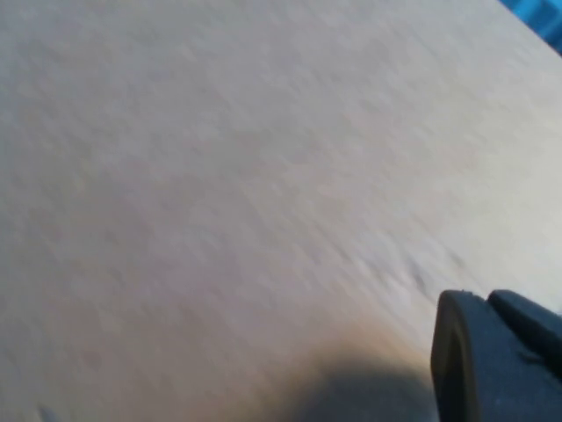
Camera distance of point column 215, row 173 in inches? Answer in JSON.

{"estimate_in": 5.7}

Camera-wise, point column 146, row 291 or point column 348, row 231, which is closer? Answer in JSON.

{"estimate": "point column 146, row 291"}

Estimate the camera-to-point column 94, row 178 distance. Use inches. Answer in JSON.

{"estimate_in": 5.4}

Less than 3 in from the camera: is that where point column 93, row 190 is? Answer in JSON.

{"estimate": false}

